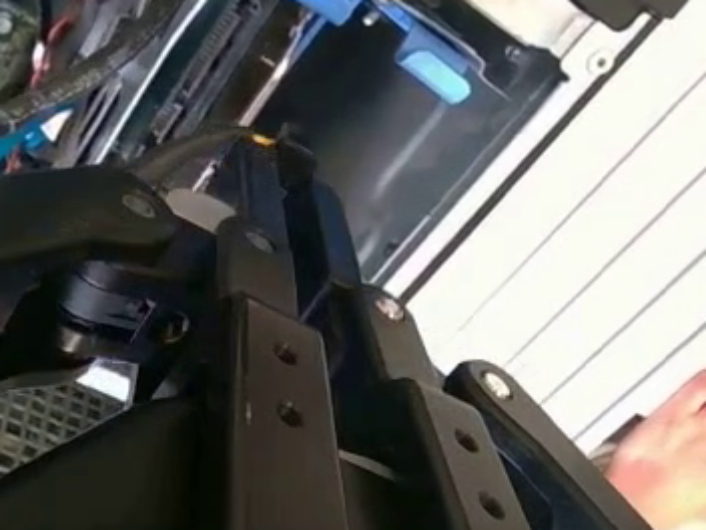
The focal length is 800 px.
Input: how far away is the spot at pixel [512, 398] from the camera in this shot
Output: 11.9cm
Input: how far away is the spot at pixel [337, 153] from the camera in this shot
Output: 24.3cm
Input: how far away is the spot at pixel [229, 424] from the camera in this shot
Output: 8.0cm
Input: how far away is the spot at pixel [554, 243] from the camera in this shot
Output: 39.7cm
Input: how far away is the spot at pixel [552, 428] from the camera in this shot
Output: 11.6cm
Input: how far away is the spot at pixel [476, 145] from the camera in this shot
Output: 18.2cm
